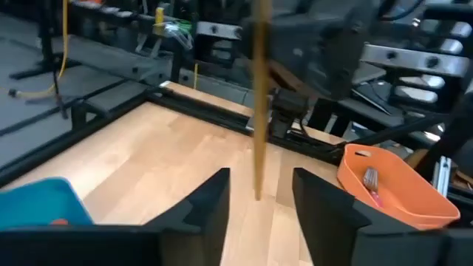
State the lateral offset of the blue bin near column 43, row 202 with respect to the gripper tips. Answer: Best guess: 24.8 centimeters to the left.
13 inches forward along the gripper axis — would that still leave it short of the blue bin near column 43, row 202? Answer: No.
